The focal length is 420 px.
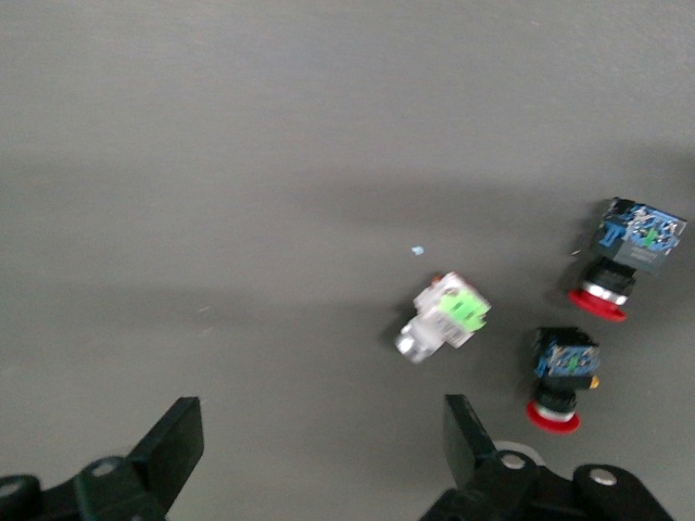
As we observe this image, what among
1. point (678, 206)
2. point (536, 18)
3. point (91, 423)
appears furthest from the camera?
point (91, 423)

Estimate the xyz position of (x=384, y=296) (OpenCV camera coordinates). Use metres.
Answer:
(0.025, 0.023, 0.307)

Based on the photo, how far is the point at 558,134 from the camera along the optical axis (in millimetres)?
266

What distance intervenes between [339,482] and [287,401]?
0.103 meters

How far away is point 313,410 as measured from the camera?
0.346 meters

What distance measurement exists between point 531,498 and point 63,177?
307 mm

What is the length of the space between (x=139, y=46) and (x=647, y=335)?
0.407m

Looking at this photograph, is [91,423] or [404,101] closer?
[404,101]

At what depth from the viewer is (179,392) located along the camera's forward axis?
0.337m

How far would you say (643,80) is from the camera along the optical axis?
255 millimetres

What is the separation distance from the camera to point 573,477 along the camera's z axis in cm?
10.0

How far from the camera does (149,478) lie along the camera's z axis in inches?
4.46

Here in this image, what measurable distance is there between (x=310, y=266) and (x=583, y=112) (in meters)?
0.202

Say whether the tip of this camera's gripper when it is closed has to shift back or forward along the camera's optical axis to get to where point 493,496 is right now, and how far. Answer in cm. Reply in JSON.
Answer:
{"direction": "back", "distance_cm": 7.3}

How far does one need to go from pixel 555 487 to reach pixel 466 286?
0.193m

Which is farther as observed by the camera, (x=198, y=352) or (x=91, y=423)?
(x=91, y=423)

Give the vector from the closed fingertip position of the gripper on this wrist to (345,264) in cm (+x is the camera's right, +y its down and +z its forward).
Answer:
(0.7, -6.3, 13.2)

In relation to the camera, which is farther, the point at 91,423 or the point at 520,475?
the point at 91,423

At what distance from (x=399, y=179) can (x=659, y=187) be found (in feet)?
0.578

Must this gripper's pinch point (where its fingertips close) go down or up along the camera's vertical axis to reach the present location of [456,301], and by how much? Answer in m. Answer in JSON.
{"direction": "up", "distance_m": 0.039}

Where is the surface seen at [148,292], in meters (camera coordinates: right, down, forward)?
(-0.146, 0.020, 0.302)

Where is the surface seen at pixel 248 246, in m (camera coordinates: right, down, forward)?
(-0.071, -0.013, 0.290)

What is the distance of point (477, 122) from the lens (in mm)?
262

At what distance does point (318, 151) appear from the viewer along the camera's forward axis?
267 millimetres

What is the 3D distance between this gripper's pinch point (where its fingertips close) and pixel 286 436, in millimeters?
214

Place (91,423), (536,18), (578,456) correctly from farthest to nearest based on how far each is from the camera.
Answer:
(578,456), (91,423), (536,18)

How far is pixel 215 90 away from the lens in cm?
25.2
